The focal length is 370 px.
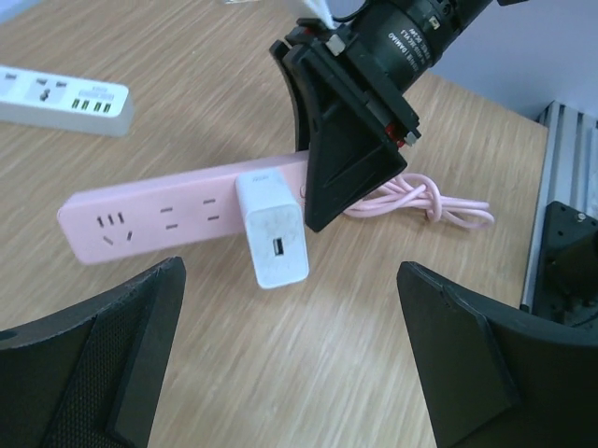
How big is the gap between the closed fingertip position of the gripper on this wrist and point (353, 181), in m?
0.11

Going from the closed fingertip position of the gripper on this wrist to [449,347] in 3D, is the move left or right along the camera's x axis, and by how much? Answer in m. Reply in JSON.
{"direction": "right", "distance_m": 0.045}

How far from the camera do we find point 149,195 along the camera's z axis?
230 millimetres

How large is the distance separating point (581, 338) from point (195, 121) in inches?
16.68

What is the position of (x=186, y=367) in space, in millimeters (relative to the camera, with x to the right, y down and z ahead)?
(-94, 117, 302)

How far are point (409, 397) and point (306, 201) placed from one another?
204 mm

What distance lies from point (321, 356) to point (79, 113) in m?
0.34

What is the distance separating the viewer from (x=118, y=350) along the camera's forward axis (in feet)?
0.31

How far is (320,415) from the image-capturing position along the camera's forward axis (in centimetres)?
30.2

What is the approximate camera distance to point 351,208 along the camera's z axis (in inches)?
15.30

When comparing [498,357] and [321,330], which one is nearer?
[498,357]

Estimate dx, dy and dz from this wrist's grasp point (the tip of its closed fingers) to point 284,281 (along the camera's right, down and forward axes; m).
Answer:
(-0.006, 0.014, 0.066)

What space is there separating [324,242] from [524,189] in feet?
0.94

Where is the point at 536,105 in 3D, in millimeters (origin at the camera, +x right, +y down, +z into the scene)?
(379, -194, 581)

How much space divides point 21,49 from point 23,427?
20.92 inches

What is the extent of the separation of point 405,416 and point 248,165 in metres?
0.25

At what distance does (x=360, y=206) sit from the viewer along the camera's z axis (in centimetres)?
38.9

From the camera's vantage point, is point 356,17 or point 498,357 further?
point 356,17

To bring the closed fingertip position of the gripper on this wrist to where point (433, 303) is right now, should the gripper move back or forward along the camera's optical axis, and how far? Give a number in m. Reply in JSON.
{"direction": "back", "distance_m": 0.036}

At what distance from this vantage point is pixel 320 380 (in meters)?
0.32

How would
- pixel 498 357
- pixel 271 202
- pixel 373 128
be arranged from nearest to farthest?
pixel 498 357 → pixel 271 202 → pixel 373 128

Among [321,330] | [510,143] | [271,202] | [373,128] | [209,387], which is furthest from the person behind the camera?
[510,143]

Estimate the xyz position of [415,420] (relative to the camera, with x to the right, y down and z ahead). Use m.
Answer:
(0.099, 0.168, 0.313)

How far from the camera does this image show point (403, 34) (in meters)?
0.21

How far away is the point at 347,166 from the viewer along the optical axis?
238 mm

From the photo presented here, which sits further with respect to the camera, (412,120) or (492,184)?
(492,184)

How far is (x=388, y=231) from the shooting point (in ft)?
1.32
